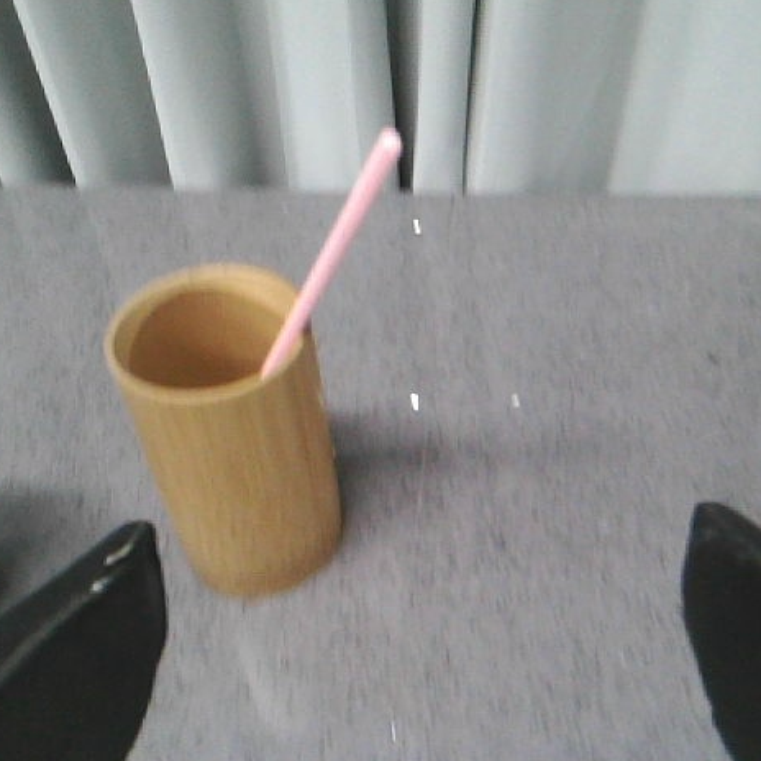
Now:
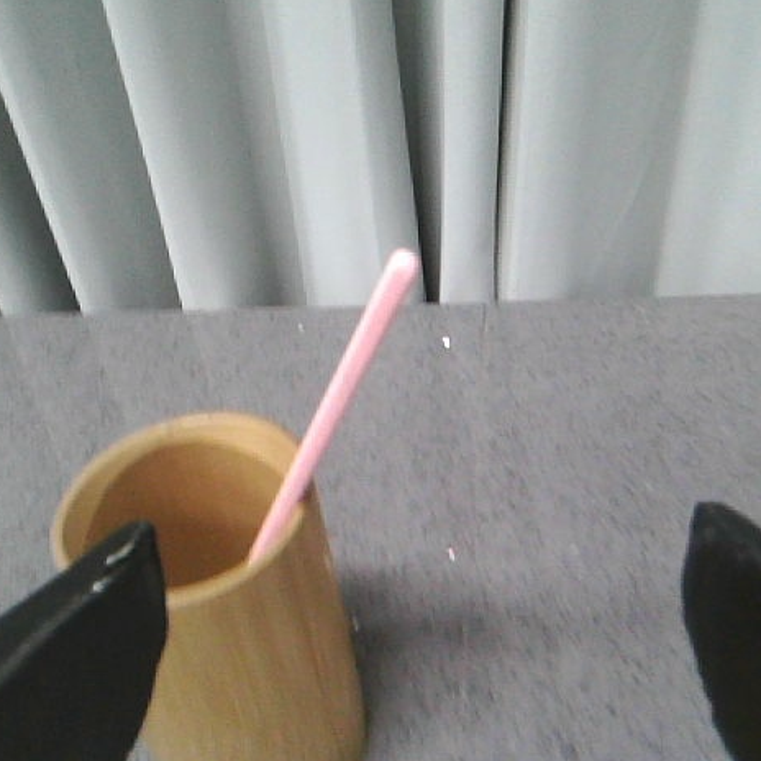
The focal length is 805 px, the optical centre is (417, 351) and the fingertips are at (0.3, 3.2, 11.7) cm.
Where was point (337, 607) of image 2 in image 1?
[325, 426]
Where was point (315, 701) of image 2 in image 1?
[307, 491]
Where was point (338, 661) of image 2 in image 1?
[325, 464]
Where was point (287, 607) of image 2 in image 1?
[290, 413]
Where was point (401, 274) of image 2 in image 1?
[387, 152]
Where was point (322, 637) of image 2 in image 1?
[314, 443]
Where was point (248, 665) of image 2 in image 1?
[259, 453]
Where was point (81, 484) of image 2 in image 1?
[122, 318]
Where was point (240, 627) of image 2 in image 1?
[254, 423]
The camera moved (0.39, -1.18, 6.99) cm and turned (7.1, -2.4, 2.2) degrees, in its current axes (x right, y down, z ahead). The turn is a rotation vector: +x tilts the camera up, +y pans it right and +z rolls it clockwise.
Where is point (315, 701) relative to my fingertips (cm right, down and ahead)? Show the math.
Match in image 1: (307, 491)
Lens distortion: small
With the camera's turn undone = (307, 491) rotated by (-7.1, 2.4, -2.2) degrees = (346, 599)
Disparity in y = 599 - 701 = -102 px
Pixels from centre = 599 - 351 = 248 px
Depth = (focal length * move down - pixels from centre * move ahead) / disparity = (805 * (-1.18) - 248 * 6.99) / (-102) = (-949.9 - 1733.52) / (-102) = -2683.42 / (-102) = 26.3 cm
Right of the camera = (x - centre x) * depth / focal length = (315 - 417) * 26.3 / 805 = -3.3 cm
Down from the camera = (y - centre y) * depth / focal length = (701 - 351) * 26.3 / 805 = 11.4 cm
From the fingertips = (right, down, depth) - fingertips = (-3.3, 11.4, 26.3) - (0.3, 3.2, 11.7) = (-3.6, 8.2, 14.6) cm
Between the fingers? no
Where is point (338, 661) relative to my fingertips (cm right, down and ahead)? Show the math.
Match in image 1: (325, 464)
Lens distortion: small
With the camera's turn undone = (325, 464) rotated by (-7.1, 2.4, -2.2) degrees = (364, 570)
Disparity in y = 570 - 661 = -91 px
Pixels from centre = 570 - 351 = 219 px
Depth = (focal length * move down - pixels from centre * move ahead) / disparity = (805 * (-1.18) - 219 * 6.99) / (-91) = (-949.9 - 1530.81) / (-91) = -2480.71 / (-91) = 27.3 cm
Right of the camera = (x - centre x) * depth / focal length = (338 - 417) * 27.3 / 805 = -2.7 cm
Down from the camera = (y - centre y) * depth / focal length = (661 - 351) * 27.3 / 805 = 10.5 cm
From the fingertips = (right, down, depth) - fingertips = (-2.7, 10.5, 27.3) - (0.3, 3.2, 11.7) = (-3.0, 7.3, 15.6) cm
Between the fingers? no
